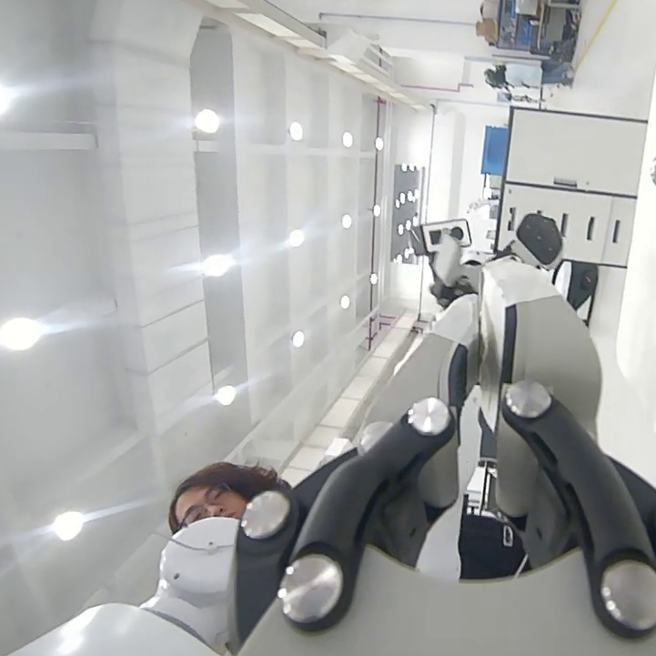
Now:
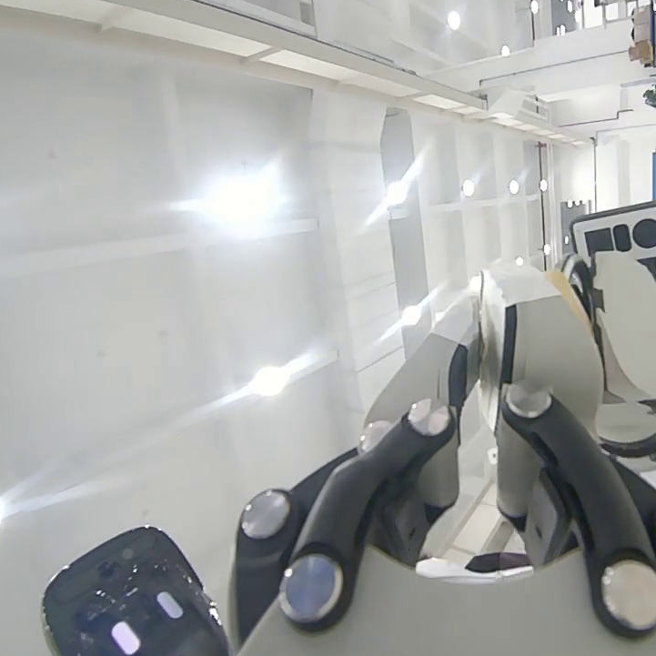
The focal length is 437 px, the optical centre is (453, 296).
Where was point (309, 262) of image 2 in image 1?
[86, 188]
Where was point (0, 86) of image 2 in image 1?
out of view
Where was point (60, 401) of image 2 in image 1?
out of view
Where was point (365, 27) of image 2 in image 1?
out of view
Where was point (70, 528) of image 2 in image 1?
out of view
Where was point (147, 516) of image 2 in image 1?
out of view
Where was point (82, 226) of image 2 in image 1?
out of view
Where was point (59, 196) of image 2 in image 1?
out of view
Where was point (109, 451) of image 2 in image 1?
out of view
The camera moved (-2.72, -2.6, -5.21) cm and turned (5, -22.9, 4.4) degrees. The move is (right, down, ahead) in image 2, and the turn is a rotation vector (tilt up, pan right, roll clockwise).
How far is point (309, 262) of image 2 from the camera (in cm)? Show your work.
In image 1: (86, 188)
Lens distortion: too large to triangulate
Estimated depth ≈ 396.5 cm
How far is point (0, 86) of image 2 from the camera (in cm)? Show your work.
In image 1: out of view, so can't triangulate
Estimated depth ≈ 214.5 cm
